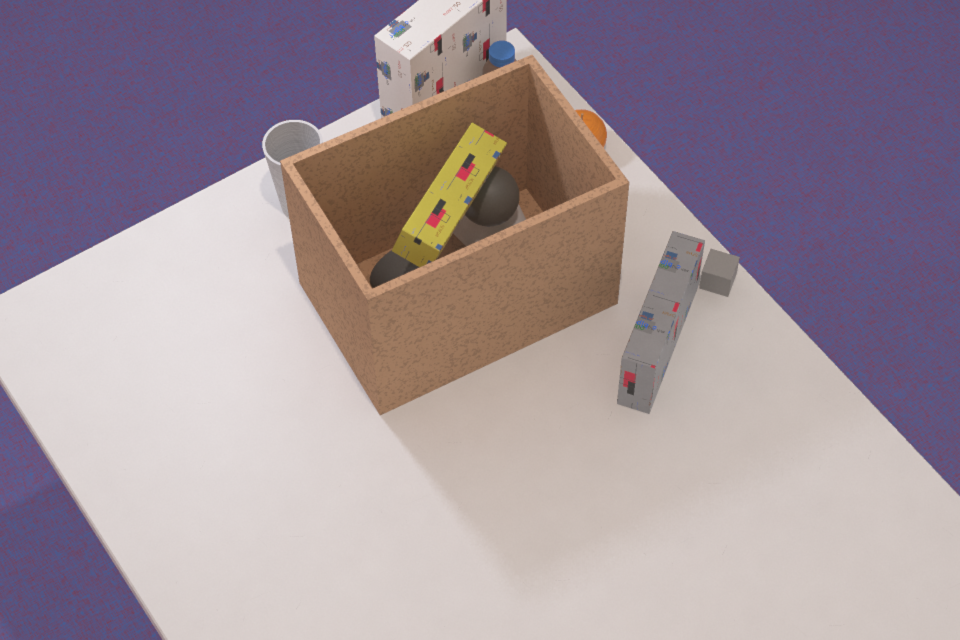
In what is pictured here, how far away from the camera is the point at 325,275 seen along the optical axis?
1912mm

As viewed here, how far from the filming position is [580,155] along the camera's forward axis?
1.925 m

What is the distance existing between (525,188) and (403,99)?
0.588 feet

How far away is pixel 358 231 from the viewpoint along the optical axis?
2.025 m

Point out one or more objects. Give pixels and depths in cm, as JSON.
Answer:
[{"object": "ball", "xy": [495, 199], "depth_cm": 194.8}, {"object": "block", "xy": [719, 272], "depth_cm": 202.2}]

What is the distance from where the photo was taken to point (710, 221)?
315.1 cm

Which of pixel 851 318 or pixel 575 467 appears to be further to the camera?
pixel 851 318

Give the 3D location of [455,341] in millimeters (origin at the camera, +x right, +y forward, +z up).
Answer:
(-26, 1924, -23)

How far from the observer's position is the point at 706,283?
6.687ft

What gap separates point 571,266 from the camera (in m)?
1.927

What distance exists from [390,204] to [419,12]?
22.1cm

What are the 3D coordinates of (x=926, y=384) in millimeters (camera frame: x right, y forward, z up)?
(727, 2962, -105)

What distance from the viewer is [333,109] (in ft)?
10.827

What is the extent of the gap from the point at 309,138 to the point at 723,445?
57.8 cm

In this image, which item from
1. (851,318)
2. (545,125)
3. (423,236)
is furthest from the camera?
(851,318)

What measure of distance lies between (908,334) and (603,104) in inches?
27.56

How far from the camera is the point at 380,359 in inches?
73.82
